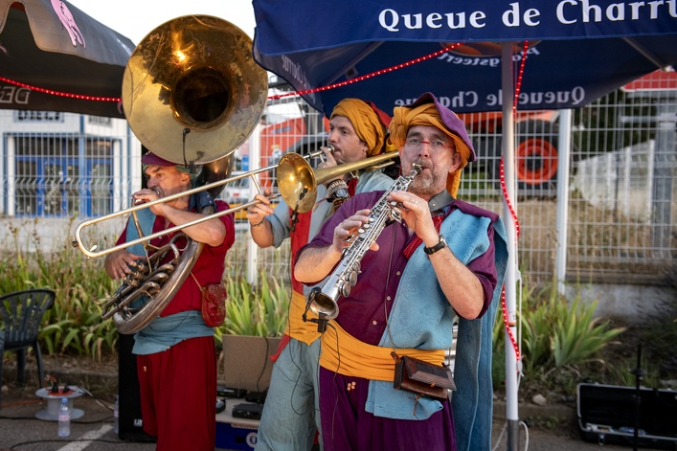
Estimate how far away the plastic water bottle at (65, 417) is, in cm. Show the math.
Endpoints: (64, 397), (64, 438)
True size ≈ 29.5 cm
Apparent size = 438 − 397 = 41 px
Focal length ≈ 680 px
Distance = focal length × true size / apparent size = 680 × 29.5 / 41 = 489.3 cm
